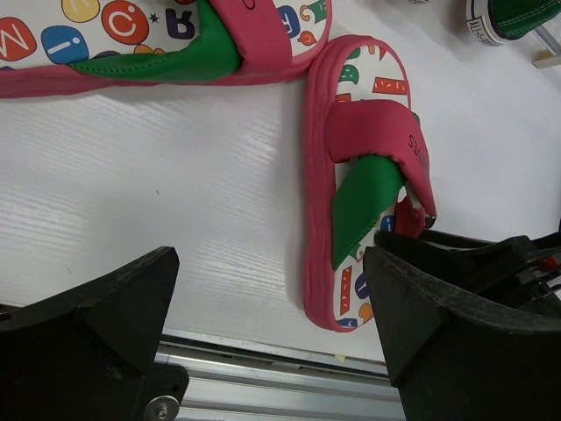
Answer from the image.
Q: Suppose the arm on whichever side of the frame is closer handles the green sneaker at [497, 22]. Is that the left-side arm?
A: no
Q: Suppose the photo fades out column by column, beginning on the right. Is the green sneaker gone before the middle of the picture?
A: yes
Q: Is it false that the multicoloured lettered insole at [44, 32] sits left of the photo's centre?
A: no
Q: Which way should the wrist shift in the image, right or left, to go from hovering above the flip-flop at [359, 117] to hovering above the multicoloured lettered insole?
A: left
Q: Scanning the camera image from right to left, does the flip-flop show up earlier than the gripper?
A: yes
